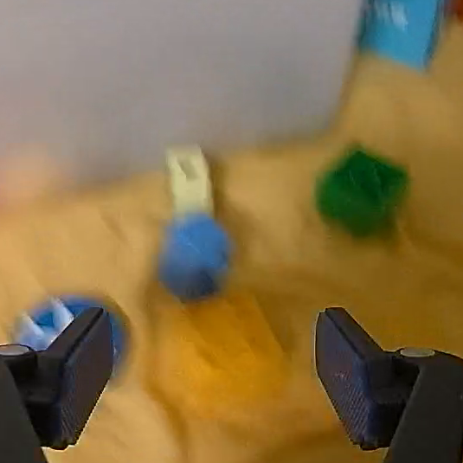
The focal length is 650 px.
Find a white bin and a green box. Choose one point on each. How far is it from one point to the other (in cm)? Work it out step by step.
White bin: pixel (9, 16), depth ~ 21.7 cm
Green box: pixel (360, 191), depth ~ 27.5 cm
Gap across the image ~ 15.1 cm
Depth gap = 27.5 - 21.7 = 5.8 cm
Total distance = sqrt(gap across the image**2 + depth gap**2) = sqrt(15.1**2 + 5.8**2) = 16.2 cm
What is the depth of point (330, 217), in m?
0.280
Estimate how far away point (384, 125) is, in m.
0.332
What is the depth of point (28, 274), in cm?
25.4
